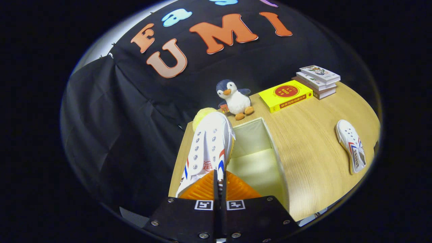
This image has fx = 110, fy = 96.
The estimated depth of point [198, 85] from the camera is seventy-five centimetres.
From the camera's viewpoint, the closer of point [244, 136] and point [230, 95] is point [244, 136].
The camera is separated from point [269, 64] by fifty-eight centimetres.
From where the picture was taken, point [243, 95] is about fifty-one centimetres away.
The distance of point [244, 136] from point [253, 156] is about ten centimetres.
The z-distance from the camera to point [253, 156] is thirty-five centimetres.
